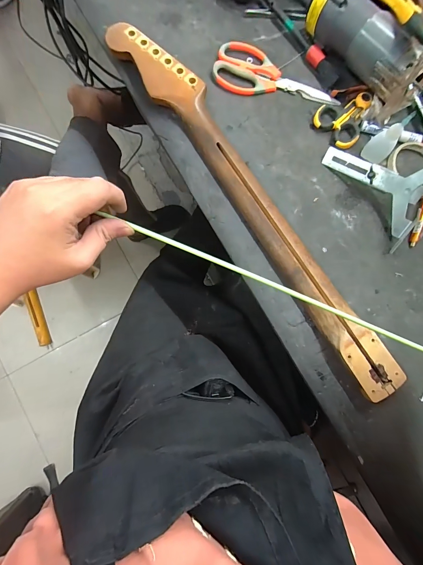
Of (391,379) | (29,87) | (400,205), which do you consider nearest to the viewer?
(391,379)

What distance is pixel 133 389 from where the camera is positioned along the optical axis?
1.386 ft

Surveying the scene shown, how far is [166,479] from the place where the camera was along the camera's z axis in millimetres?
230

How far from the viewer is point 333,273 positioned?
0.38 meters

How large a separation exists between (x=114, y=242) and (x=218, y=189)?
0.84m

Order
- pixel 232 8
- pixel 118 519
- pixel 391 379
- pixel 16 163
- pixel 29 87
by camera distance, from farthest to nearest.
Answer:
pixel 29 87, pixel 16 163, pixel 232 8, pixel 391 379, pixel 118 519

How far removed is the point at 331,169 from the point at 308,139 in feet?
0.20

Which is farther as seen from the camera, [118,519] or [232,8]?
[232,8]

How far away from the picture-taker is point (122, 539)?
189mm

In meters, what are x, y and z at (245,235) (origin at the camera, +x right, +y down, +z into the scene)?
(0.050, -0.068, 0.394)

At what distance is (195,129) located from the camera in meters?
0.40

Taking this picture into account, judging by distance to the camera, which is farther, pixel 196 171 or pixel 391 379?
pixel 196 171

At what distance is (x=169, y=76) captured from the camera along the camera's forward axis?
40.3 centimetres

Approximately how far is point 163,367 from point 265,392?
18.3cm

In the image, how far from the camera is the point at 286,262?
1.205 feet

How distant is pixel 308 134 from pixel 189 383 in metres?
0.43

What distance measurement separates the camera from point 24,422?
104.1 centimetres

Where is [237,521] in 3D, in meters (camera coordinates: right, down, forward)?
(0.021, 0.190, 0.211)

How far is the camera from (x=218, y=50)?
436 millimetres

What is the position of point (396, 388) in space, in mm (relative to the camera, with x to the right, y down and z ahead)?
(236, 136, 333)

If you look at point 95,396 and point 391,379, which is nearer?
point 391,379

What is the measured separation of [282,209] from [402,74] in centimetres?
23.0

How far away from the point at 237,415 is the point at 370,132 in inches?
18.51
